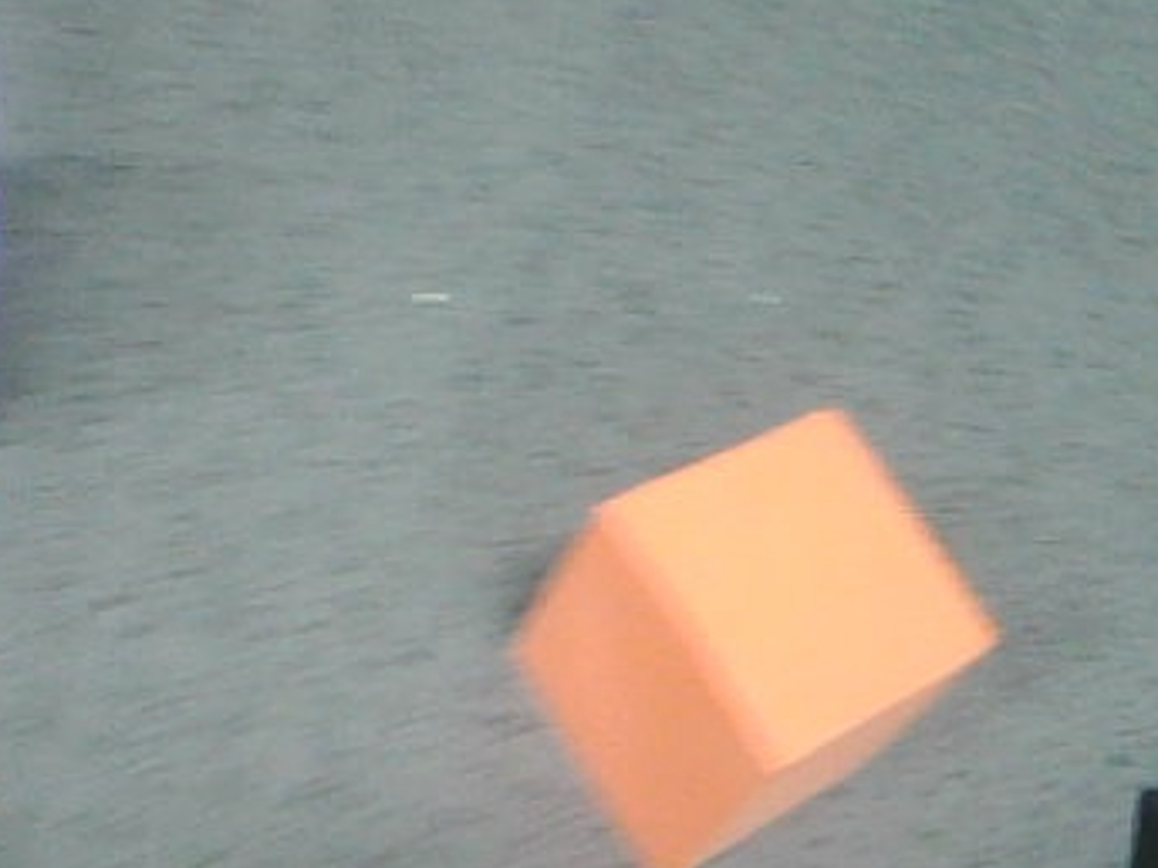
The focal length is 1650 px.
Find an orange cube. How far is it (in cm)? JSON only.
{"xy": [754, 613], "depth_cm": 30.1}
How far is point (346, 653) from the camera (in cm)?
34.3
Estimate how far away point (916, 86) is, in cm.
49.5
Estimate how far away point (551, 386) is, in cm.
39.6
